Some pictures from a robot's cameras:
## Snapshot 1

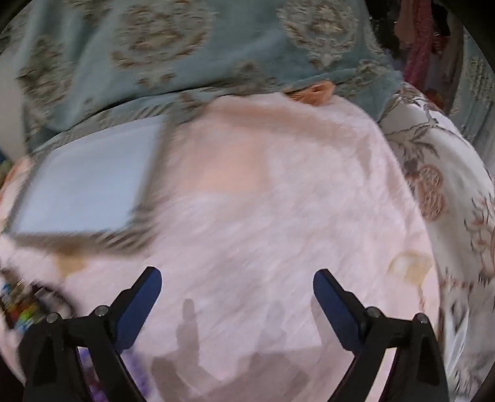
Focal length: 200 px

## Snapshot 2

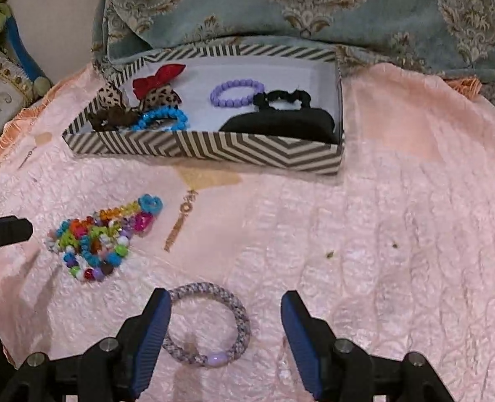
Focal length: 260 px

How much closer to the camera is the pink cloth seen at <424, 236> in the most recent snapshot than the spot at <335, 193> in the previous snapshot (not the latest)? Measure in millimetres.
47
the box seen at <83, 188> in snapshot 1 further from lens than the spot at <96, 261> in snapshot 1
yes
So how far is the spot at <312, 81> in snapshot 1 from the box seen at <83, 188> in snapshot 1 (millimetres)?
442
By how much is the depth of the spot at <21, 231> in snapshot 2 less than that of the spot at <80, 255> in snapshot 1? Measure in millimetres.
23
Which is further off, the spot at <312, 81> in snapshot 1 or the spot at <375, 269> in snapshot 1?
spot at <312, 81> in snapshot 1
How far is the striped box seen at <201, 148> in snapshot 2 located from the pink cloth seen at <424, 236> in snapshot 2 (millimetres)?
205
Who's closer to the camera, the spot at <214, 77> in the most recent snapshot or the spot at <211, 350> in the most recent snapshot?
spot at <211, 350> in the most recent snapshot
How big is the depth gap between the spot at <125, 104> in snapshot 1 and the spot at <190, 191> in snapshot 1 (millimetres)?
91
